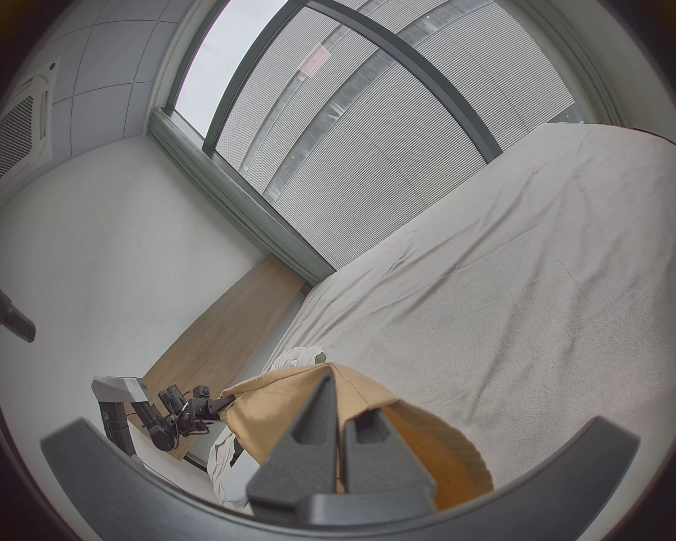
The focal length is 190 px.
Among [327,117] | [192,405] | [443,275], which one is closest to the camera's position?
[192,405]

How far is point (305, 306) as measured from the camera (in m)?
1.314

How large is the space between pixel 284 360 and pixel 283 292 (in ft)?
2.568

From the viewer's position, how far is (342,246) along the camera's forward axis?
4.725ft

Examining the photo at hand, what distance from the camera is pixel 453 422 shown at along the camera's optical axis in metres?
0.189

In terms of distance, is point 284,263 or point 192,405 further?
point 284,263

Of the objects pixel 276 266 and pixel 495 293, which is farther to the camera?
pixel 276 266

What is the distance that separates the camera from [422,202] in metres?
1.080

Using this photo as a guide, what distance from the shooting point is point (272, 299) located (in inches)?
52.01

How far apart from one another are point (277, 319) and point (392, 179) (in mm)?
1206

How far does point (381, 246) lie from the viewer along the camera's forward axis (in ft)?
3.451

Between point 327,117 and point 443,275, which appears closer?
point 443,275

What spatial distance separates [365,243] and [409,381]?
44.65 inches

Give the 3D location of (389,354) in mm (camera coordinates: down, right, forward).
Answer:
(194, 119, 401)

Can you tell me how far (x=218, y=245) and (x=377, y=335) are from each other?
1.393 m

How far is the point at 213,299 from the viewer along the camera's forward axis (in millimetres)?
1099

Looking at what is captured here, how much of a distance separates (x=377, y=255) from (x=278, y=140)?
3.579ft

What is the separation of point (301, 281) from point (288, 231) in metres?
0.440

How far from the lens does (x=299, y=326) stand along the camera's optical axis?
1.066m

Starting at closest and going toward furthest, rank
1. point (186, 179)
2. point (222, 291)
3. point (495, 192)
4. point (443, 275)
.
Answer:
point (443, 275) < point (495, 192) < point (222, 291) < point (186, 179)

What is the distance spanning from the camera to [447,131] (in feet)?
2.707

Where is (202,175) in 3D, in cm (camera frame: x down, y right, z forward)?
(-79.7, -113.6, 124.9)

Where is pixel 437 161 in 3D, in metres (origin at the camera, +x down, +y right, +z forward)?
(-0.649, 0.585, 0.932)
